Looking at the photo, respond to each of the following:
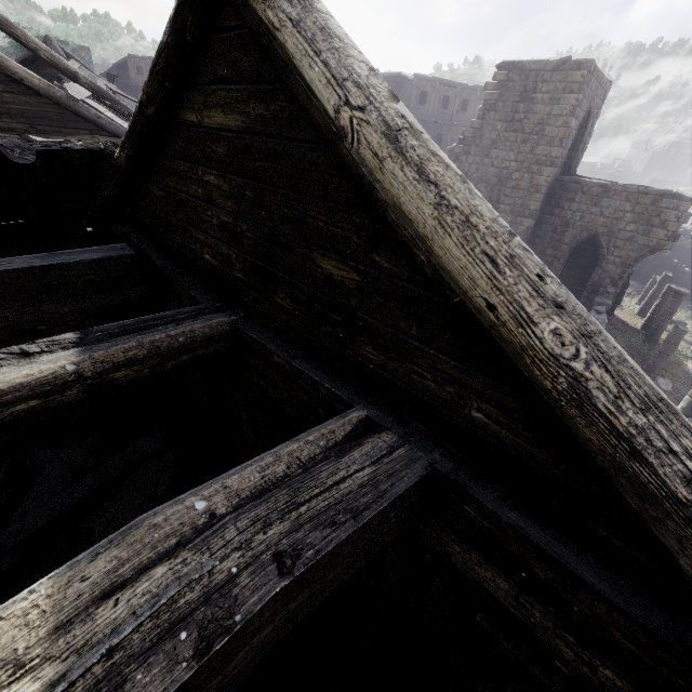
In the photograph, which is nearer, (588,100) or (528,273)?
(528,273)

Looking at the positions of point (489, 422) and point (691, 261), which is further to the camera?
point (691, 261)

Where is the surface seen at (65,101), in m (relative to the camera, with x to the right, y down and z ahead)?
(-6.91, -6.03, 8.52)

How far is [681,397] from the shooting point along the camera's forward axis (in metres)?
15.0

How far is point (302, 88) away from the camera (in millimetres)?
1864

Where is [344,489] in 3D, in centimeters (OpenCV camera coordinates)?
(-1, 69, 168)

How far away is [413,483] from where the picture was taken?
5.77 feet

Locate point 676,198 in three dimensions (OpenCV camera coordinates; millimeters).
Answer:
(14753, -6592, 15453)

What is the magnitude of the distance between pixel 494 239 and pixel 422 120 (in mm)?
34357

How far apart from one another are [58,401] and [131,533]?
1.55 meters

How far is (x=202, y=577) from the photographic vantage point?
1.30m

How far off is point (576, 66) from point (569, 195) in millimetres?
5426

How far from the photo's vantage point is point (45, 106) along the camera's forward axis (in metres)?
8.51

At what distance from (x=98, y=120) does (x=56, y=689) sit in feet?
39.0

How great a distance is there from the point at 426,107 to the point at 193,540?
35.7 metres

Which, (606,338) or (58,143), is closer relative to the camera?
(606,338)

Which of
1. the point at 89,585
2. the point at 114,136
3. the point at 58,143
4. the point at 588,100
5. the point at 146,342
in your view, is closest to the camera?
the point at 89,585

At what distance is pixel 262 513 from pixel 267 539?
0.12 meters

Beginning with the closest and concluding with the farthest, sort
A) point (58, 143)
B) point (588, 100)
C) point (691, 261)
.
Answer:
1. point (58, 143)
2. point (588, 100)
3. point (691, 261)

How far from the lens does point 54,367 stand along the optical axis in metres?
2.38

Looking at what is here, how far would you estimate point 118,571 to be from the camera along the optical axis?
129 centimetres

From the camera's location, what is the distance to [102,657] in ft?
3.59

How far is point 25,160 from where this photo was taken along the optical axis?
3652 millimetres
